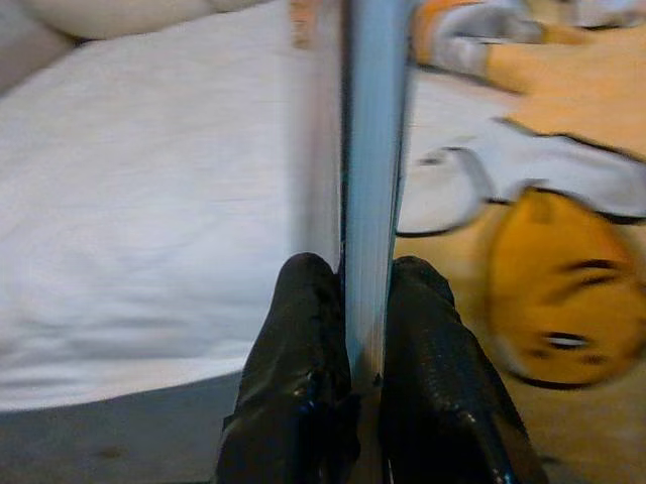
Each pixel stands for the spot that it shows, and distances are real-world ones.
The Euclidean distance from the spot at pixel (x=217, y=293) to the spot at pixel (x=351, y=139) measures 0.302 m.
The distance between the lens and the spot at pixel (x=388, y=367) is 0.069 m.
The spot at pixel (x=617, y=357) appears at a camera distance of 0.260 m.
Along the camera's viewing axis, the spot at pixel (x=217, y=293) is 0.348 m out.
